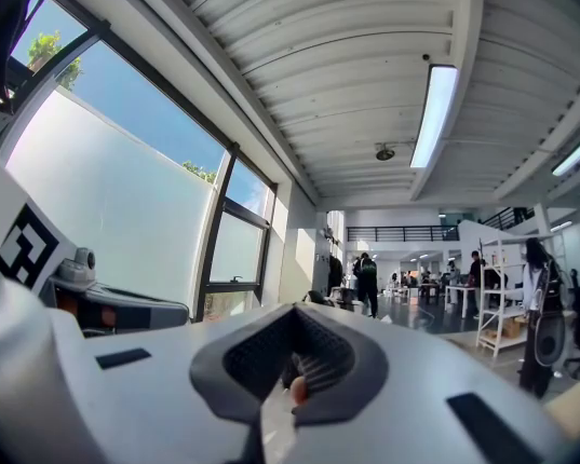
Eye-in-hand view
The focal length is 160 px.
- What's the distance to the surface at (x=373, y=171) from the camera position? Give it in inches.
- 84.3 inches
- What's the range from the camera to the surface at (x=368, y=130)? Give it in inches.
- 57.7 inches
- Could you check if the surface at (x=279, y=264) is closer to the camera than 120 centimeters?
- nope
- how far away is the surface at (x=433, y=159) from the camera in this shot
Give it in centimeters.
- 136.0 centimeters
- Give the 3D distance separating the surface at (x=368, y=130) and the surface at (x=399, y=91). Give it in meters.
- 0.536 meters
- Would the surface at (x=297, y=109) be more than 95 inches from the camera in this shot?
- nope
